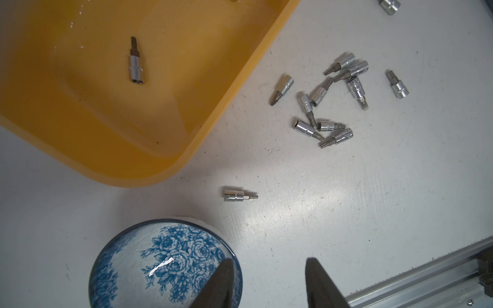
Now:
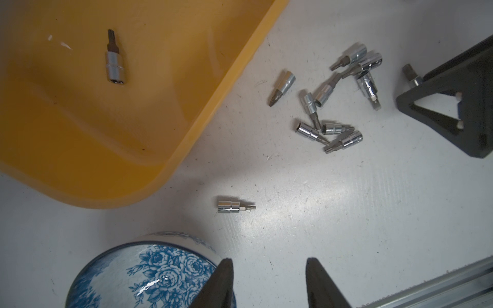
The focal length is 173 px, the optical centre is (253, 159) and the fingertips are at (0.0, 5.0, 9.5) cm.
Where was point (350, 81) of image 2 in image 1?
[341, 84]
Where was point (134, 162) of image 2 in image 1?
[150, 153]
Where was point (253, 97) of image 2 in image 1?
[256, 97]
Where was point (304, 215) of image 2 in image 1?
[302, 205]
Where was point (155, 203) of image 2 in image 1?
[166, 192]
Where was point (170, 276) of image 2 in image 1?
[179, 261]
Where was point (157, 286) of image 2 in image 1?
[166, 269]
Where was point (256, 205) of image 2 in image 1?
[258, 194]
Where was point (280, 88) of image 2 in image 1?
[280, 90]
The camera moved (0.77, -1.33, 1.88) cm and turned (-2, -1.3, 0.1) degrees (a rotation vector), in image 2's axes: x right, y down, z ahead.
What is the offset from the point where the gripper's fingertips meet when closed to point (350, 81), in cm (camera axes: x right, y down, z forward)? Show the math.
Match in image 1: (341, 84)
Lens distortion: small
Corrected for the turn = (341, 84) rotated by (2, 1.3, -0.1) degrees = (347, 76)
Shift in y = 76 − 81 = -5 px, too small to triangulate
Depth by eye ≈ 17.6 cm
Right of the camera ≈ 9.8 cm
Down from the camera ≈ -7.5 cm
Offset = (right, down, depth) − fingertips = (9.8, -7.5, 17.6) − (0.0, 5.0, 9.5) = (9.8, -12.5, 8.1) cm
Between the fingers? no
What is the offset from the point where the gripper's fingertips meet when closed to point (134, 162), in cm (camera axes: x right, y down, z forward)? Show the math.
Match in image 1: (150, 153)
Lens distortion: small
Corrected for the turn = (150, 153) rotated by (2, 1.3, -0.1) degrees = (155, 147)
Shift in x = 155 − 134 = 21 px
Pixels from centre = 155 − 253 = -98 px
Depth = (focal length × move right − pixels from centre × move ahead) / shift = (173 × 0.77 − (-98) × 1.88) / 21 = (133.21 − (-184.24)) / 21 = 317.45 / 21 = 15.1 cm
Right of the camera = (x − centre x) × depth / focal length = (134 − 253) × 15.1 / 173 = -10.4 cm
Down from the camera = (y − centre y) × depth / focal length = (162 − 159) × 15.1 / 173 = 0.3 cm
Offset = (right, down, depth) − fingertips = (-10.4, 0.3, 15.1) − (0.0, 5.0, 9.5) = (-10.4, -4.7, 5.6) cm
Between the fingers? no
